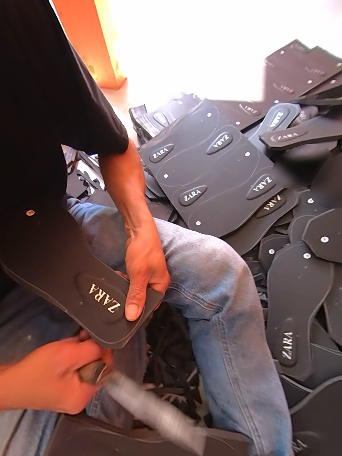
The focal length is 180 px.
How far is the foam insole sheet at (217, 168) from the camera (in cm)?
48.8
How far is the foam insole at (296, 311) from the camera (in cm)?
35.7
